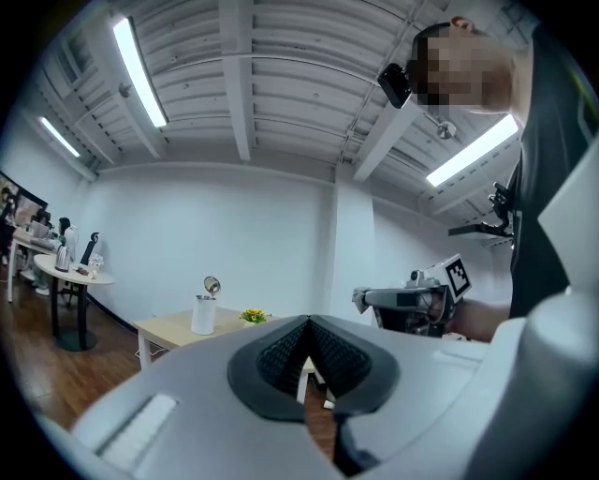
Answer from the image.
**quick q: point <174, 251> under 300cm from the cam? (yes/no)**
Yes

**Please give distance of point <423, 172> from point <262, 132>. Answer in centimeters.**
I get 230.2cm.

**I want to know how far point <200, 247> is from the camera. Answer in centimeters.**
I'd say 142.1cm.

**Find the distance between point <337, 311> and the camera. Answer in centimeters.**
About 127.8cm.

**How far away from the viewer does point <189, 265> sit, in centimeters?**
Its depth is about 135.1cm.

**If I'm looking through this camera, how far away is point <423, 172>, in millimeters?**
I'd say 1551mm.

